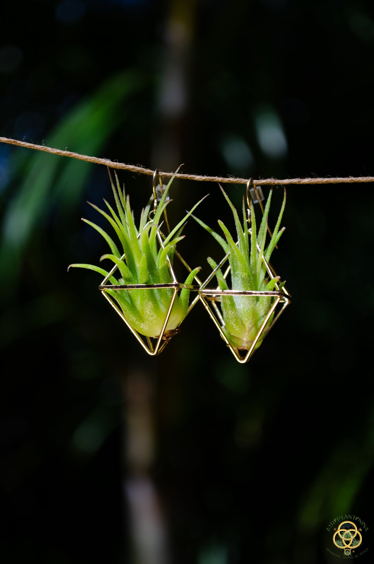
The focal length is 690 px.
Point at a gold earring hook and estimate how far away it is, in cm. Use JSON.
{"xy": [256, 199], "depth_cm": 23.2}
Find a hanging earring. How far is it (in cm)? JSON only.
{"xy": [153, 270], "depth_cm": 22.8}
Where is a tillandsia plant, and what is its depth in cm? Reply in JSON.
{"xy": [143, 264], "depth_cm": 22.2}
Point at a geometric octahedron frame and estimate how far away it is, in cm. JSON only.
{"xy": [217, 314], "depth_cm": 23.4}
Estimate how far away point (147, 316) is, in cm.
22.1
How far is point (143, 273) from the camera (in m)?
0.223
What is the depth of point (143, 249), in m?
0.227
